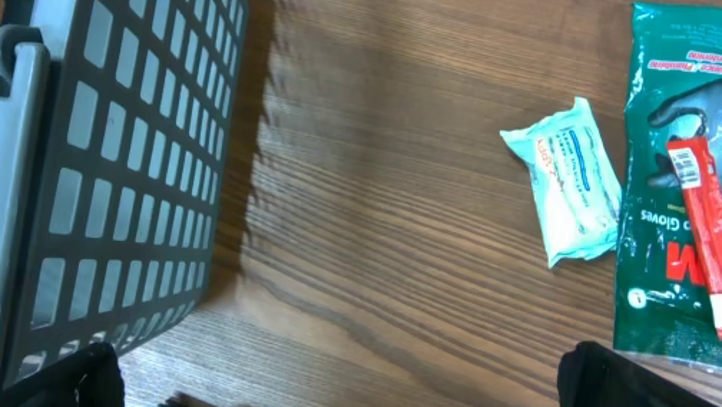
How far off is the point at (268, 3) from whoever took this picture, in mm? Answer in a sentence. Measured from the camera, the point at (268, 3) is 452 mm away.
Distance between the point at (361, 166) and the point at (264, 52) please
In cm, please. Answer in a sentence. The distance from the point at (361, 166) to the point at (264, 52) is 14.9 cm.
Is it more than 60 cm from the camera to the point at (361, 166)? No.
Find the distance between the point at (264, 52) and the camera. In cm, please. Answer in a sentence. The depth of the point at (264, 52) is 44.4 cm.
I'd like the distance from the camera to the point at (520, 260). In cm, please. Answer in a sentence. The point at (520, 260) sits 39.5 cm from the camera.
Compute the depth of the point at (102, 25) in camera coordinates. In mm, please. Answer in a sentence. The point at (102, 25) is at a depth of 189 mm.
